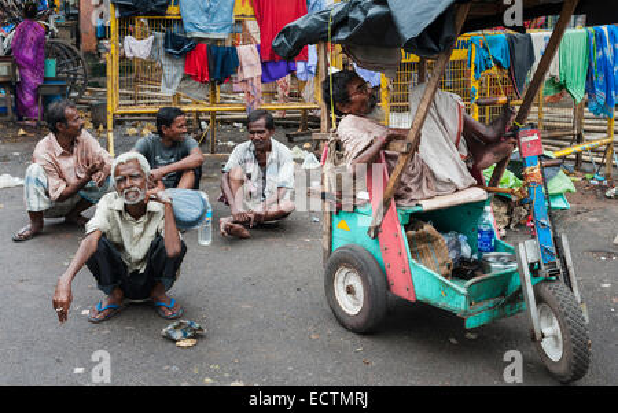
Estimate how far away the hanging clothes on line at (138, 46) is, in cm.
795.3
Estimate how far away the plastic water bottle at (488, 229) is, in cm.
419.9
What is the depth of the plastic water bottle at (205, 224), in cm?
607.8
